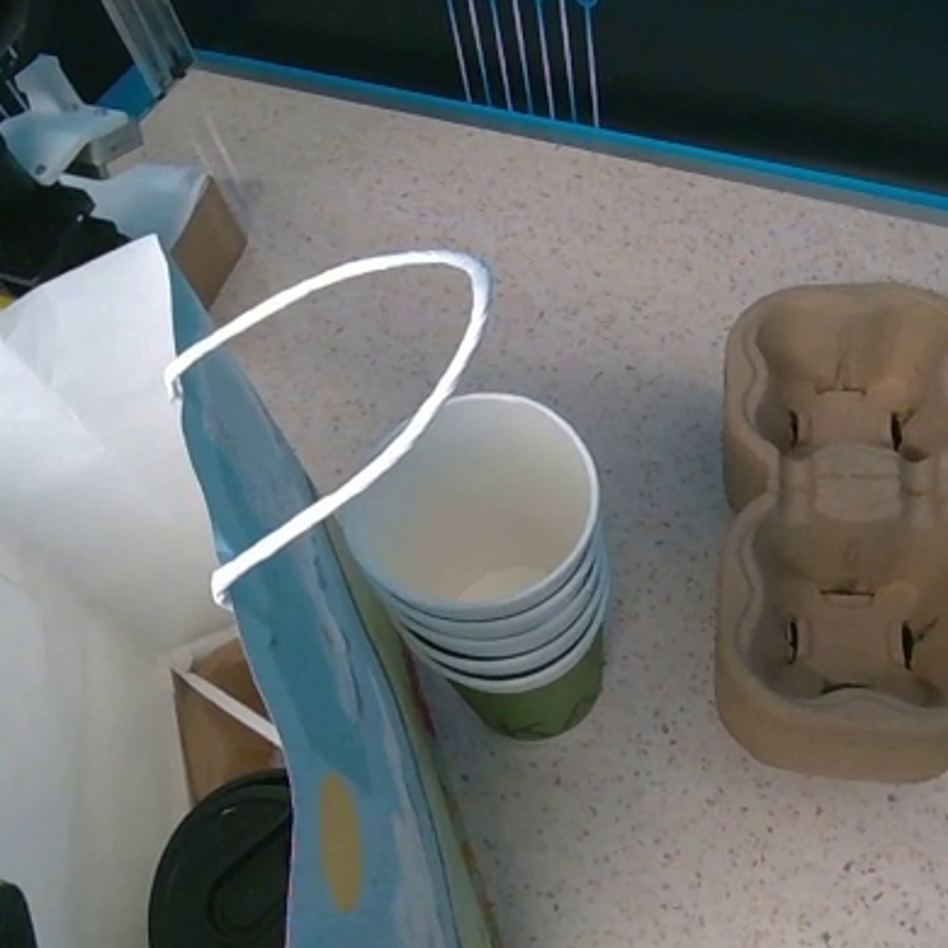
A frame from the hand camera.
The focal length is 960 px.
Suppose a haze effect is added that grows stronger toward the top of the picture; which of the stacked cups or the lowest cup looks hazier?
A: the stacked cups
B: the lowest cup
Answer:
A
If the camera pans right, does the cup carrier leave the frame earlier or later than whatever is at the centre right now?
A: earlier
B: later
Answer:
B
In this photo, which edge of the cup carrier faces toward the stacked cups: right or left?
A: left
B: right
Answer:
A
